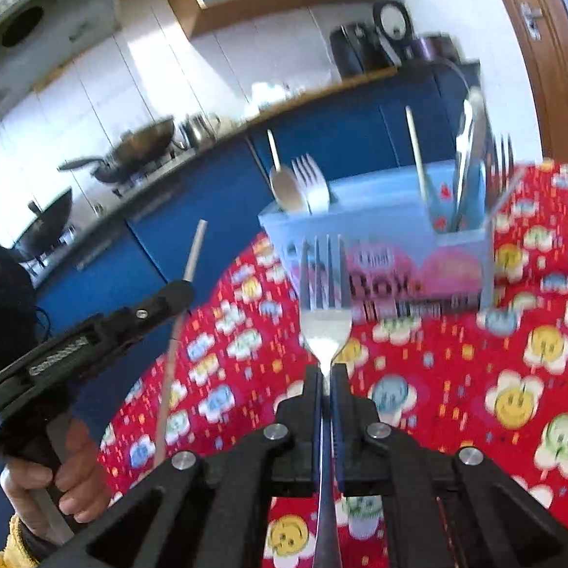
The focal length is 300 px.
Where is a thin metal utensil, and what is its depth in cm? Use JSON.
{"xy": [423, 175], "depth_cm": 22.3}
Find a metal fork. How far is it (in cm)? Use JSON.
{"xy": [309, 177], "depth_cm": 26.6}
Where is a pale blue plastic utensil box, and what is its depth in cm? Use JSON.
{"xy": [407, 269], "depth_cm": 22.0}
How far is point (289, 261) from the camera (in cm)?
26.8
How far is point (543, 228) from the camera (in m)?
0.252
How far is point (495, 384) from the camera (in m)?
0.167
